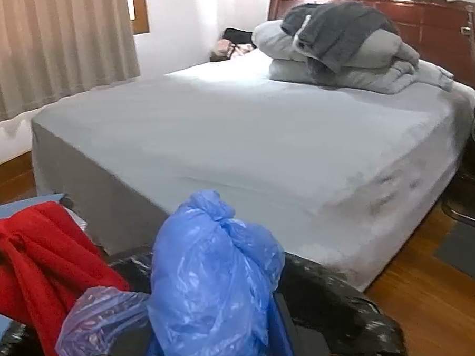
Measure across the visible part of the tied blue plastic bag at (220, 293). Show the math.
True size ~ 4.0 cm
Endpoints: (151, 284), (269, 300)
Size in the image = sqrt((269 - 151)**2 + (300 - 284)**2) = 119 px
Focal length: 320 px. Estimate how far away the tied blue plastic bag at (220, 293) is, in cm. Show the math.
Distance = focal length * true size / size in the image = 320 * 4.0 / 119 = 10.8 cm
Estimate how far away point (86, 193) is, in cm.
100.2
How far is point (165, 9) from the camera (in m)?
2.220
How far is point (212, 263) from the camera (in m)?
0.105
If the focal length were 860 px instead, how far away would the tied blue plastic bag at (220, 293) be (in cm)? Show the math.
Distance = focal length * true size / size in the image = 860 * 4.0 / 119 = 28.9 cm
